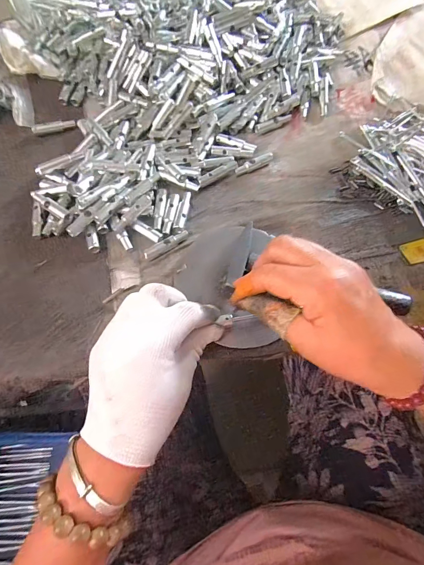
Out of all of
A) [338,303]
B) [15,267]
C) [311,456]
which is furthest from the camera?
[311,456]

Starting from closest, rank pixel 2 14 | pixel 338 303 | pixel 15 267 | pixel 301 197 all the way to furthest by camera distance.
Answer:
pixel 338 303 < pixel 15 267 < pixel 301 197 < pixel 2 14

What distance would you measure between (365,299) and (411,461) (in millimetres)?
294

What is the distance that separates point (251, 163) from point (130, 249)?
0.574ft

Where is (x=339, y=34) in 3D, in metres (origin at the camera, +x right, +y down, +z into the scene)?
(0.188, -0.366, 0.483)

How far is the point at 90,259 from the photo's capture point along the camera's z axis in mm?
340

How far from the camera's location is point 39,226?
0.348 m

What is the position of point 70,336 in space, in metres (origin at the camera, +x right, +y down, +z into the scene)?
(-0.133, 0.051, 0.306)

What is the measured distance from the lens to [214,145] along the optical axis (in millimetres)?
401

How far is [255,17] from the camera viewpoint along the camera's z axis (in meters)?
0.446

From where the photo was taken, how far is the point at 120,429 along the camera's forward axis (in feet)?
0.744

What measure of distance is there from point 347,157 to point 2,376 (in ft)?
1.445

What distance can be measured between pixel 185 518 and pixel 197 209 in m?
0.355

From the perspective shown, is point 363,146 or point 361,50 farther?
point 361,50

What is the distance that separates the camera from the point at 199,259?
336 millimetres

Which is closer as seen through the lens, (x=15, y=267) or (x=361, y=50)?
(x=15, y=267)

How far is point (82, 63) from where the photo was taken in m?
0.436

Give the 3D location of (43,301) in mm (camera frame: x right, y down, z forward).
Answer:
(-164, 19, 319)

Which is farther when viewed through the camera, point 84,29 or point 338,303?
point 84,29

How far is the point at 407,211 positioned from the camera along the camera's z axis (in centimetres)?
37.0

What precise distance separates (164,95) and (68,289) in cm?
25.6

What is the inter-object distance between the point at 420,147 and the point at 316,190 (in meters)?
0.143

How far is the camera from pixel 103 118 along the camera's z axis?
15.77 inches
